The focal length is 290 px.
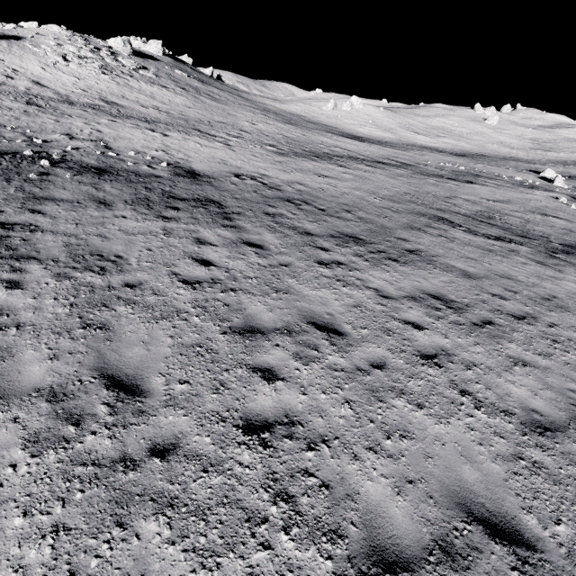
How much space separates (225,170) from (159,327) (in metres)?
13.2

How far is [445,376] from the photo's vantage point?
5.96 metres

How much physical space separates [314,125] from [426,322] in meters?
49.9

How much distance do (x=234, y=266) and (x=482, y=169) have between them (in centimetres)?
3953

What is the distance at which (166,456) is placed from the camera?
3.91 meters

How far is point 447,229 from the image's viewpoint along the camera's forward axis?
46.2ft

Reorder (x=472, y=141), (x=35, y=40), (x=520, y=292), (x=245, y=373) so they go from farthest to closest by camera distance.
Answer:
(x=472, y=141)
(x=35, y=40)
(x=520, y=292)
(x=245, y=373)

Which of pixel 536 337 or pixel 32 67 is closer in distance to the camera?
pixel 536 337

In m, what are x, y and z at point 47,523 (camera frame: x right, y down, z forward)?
(-2.66, 2.60, 3.18)

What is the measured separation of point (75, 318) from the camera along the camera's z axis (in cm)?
568

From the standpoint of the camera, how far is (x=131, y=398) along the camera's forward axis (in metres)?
4.51

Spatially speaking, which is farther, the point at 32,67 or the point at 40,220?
the point at 32,67

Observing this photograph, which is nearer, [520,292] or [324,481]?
[324,481]

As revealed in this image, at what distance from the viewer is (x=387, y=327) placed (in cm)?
701

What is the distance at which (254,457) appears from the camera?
408 cm

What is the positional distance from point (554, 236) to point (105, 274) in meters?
21.2

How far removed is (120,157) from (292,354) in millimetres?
15670

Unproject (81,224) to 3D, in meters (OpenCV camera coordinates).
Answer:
(-6.30, -1.93, 8.78)

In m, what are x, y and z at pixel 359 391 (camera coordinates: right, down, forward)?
(1.32, 1.90, 5.32)

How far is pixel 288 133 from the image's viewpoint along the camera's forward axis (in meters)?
32.8

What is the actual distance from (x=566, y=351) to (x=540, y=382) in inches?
80.6

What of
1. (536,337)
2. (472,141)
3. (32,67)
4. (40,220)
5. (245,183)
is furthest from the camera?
(472,141)

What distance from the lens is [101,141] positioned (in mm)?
16875
